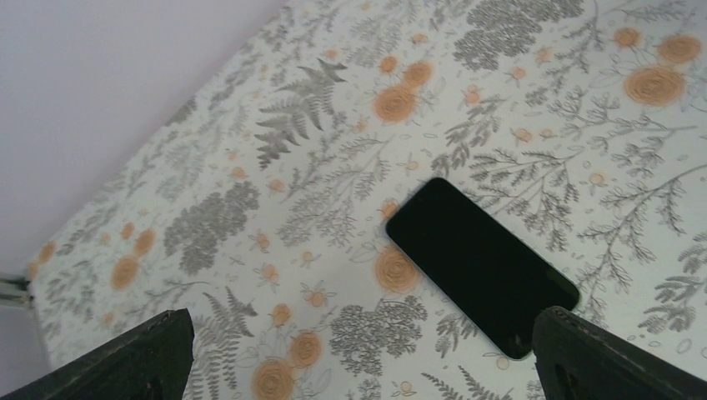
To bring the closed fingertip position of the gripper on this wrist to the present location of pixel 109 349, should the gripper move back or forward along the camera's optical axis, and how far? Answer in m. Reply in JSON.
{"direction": "back", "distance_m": 0.026}

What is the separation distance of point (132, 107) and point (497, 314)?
49.6 centimetres

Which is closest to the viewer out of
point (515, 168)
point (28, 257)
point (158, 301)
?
point (515, 168)

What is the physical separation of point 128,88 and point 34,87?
92 millimetres

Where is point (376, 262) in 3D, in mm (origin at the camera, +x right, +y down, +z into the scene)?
(19, 56, 318)

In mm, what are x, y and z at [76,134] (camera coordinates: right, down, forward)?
(-351, -81, 450)

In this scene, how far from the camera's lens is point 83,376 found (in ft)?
0.20

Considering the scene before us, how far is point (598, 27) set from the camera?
1.086ft

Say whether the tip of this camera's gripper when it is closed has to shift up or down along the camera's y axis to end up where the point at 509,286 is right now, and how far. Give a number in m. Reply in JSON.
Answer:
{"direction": "down", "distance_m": 0.031}

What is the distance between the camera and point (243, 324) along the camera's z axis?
0.34 metres

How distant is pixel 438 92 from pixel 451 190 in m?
0.11

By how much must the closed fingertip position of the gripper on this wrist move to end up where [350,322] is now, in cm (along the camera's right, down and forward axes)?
(-0.6, 7.0, 21.0)

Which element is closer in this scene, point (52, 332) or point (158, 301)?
point (158, 301)

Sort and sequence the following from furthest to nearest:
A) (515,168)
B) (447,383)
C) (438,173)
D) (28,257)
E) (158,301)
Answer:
(28,257) → (158,301) → (438,173) → (515,168) → (447,383)

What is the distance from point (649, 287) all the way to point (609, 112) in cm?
14.4

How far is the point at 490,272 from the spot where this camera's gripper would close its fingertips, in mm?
210

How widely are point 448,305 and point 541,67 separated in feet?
0.78

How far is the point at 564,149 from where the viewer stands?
0.30 m

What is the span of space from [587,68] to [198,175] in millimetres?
426

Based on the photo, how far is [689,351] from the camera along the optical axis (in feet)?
0.74

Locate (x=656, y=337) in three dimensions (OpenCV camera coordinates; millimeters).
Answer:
(196, 90, 232)

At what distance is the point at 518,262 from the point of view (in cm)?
27.3

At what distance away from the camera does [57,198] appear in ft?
1.58

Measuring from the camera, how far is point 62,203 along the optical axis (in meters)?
0.49

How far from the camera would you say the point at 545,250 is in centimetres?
27.4

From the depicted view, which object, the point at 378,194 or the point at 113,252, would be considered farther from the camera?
the point at 113,252

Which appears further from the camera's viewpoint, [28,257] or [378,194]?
[28,257]
